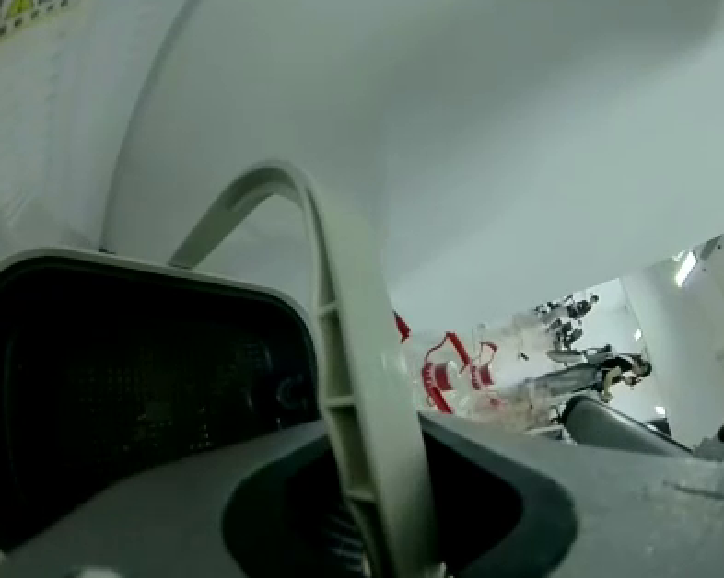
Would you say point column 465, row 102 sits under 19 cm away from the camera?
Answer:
No.
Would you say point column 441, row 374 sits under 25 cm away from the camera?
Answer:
No.
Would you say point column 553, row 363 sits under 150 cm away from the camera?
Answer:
No.
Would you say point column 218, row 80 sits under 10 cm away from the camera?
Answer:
No.
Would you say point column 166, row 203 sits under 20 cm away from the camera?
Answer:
No.
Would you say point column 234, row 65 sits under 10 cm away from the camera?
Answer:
No.
